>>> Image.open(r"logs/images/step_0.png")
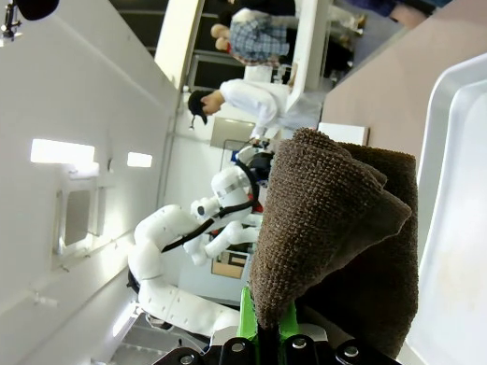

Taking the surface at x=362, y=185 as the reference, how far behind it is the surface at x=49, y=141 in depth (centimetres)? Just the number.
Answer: 230
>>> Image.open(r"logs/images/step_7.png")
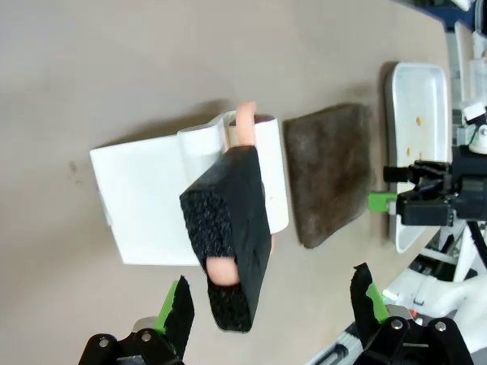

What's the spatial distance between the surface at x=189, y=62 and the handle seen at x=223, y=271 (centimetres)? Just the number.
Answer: 20
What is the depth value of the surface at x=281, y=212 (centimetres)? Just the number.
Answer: 27
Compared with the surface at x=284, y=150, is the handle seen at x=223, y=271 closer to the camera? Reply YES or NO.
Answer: YES
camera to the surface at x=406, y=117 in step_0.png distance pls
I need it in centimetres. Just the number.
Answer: 49
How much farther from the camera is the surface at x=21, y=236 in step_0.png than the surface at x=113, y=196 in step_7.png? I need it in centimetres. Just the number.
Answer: 192
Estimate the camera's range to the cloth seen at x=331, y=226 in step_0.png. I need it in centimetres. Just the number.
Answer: 10
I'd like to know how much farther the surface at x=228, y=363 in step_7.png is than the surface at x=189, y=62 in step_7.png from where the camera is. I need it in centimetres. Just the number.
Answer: 9
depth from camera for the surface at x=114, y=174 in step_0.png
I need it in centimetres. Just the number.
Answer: 379
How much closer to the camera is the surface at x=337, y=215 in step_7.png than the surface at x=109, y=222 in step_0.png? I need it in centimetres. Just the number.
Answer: 343
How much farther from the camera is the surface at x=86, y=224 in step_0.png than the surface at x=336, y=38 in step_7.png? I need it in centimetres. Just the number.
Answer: 285
